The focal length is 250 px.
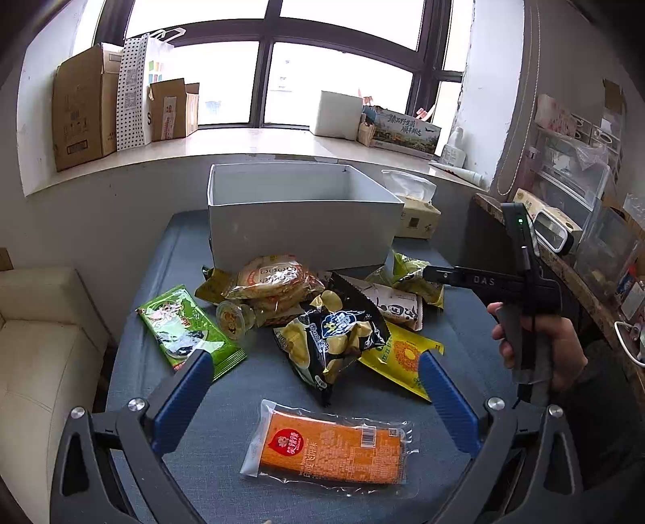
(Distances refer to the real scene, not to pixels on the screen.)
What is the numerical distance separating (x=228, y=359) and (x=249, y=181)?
1.130ft

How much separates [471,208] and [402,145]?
35.1 centimetres

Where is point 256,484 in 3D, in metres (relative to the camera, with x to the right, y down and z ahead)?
(-0.052, 0.176, 0.153)

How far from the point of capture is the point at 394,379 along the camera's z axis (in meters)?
0.246

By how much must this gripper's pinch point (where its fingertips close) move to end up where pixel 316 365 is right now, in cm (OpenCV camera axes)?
(-0.1, 4.6, 9.1)

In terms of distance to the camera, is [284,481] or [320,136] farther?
[320,136]

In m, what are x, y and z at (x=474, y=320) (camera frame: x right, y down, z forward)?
(0.260, 0.069, 0.351)

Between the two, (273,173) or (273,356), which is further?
(273,173)

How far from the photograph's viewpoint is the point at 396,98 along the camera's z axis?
0.910 meters

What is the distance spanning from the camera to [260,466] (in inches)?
6.38

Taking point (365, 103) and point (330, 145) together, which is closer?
point (330, 145)

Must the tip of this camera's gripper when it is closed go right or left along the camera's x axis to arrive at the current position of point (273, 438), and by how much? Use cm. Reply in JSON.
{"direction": "left", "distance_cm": 3.8}

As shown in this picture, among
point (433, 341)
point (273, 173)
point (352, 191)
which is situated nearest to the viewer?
point (433, 341)

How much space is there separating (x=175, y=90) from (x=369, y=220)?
28.98 inches

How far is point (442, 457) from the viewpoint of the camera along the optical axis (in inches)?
7.23

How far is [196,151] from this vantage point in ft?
1.490

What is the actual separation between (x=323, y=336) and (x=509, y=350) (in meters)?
0.209

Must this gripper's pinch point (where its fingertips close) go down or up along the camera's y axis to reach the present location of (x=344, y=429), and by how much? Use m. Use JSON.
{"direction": "down", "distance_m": 0.101}

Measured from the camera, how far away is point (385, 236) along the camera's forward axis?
0.390m

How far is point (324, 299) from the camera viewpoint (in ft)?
0.920

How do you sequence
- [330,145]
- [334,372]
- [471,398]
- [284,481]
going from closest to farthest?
[471,398], [284,481], [334,372], [330,145]

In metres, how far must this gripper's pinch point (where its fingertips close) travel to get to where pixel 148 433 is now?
0.095

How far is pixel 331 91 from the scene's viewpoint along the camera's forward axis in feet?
2.245

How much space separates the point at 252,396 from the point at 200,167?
1.495ft

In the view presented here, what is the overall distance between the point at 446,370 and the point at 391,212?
0.314 metres

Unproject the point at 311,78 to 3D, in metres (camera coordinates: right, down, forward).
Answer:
(-0.027, -0.846, 0.793)

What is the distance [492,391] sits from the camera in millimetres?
247
